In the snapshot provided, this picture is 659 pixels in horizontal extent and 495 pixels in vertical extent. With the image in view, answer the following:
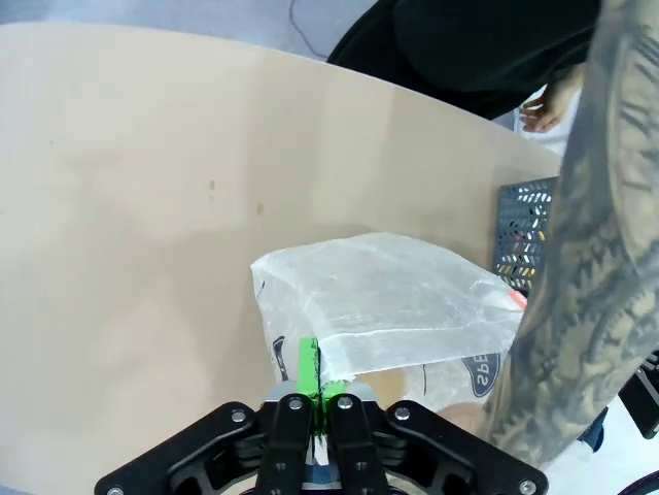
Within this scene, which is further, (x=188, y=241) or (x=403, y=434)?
(x=188, y=241)

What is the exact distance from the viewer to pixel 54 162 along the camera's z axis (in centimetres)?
30.9

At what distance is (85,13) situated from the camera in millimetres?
923

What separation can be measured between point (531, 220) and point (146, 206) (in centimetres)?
42.8

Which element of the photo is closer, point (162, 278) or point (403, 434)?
point (403, 434)

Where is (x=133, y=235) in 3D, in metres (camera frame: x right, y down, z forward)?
(-0.218, -0.034, 0.356)

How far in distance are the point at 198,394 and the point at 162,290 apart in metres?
0.130

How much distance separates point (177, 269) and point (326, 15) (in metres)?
1.388

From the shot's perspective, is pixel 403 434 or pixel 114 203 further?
pixel 114 203

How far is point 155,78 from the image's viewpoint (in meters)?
0.346

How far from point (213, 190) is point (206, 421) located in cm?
33.3

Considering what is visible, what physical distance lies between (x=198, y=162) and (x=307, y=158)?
128mm

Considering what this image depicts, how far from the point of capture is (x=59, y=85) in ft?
0.976

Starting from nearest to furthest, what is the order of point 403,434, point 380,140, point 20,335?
point 403,434 → point 20,335 → point 380,140

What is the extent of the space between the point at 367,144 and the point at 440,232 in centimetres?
16.0

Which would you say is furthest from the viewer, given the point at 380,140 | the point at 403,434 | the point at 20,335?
the point at 380,140

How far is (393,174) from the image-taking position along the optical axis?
0.472m

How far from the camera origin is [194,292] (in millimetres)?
389

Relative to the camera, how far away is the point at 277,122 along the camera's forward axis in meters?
0.408

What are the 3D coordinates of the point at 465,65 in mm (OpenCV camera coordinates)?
(172, -269, 426)

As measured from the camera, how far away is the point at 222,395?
0.412 meters

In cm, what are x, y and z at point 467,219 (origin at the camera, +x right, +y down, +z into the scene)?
(19.4, -7.1, 52.3)

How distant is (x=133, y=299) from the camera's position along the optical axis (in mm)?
362
